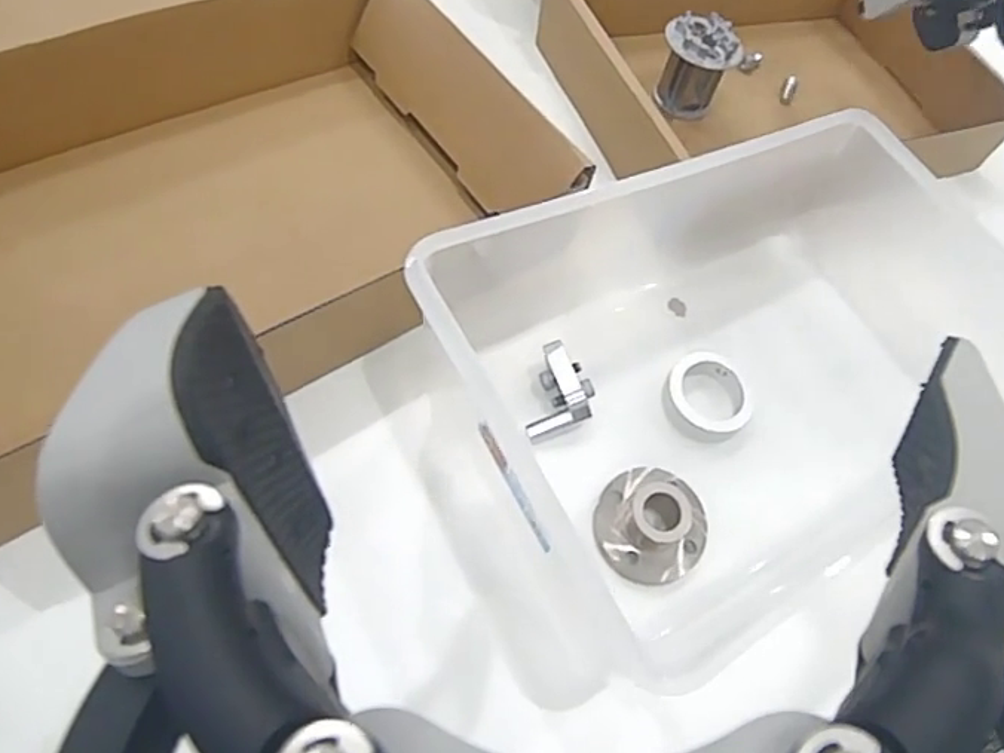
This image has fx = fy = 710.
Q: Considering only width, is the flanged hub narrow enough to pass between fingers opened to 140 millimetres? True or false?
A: True.
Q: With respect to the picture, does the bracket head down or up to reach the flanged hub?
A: down
